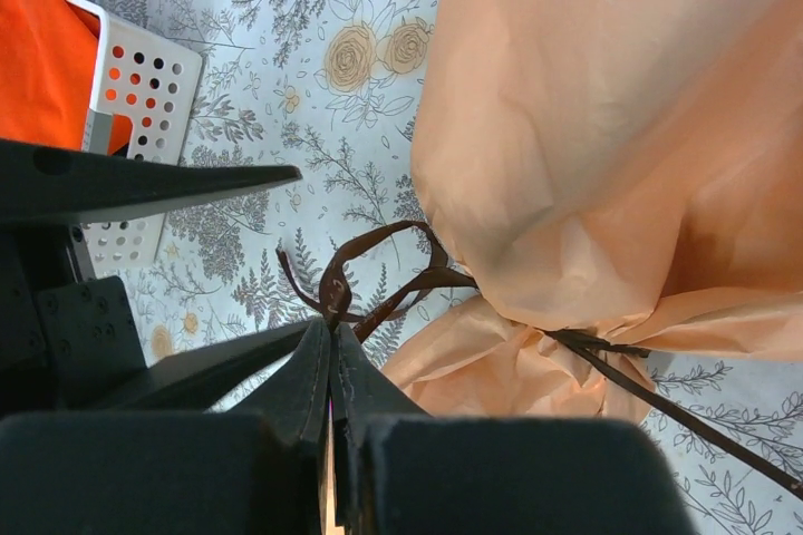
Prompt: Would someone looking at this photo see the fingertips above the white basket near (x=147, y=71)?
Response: no

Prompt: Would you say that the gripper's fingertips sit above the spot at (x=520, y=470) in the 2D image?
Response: yes

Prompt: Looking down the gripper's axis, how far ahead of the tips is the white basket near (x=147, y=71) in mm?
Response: 255 mm

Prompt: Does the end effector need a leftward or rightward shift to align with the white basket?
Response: left

